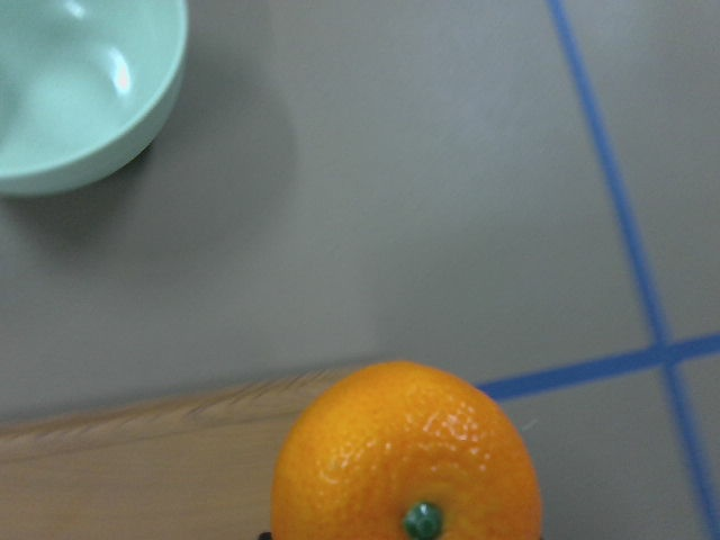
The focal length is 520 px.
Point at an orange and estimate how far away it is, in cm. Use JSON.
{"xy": [401, 438], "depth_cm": 13.1}
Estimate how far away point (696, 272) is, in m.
0.28
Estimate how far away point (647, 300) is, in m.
0.27
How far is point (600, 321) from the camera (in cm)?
26.1
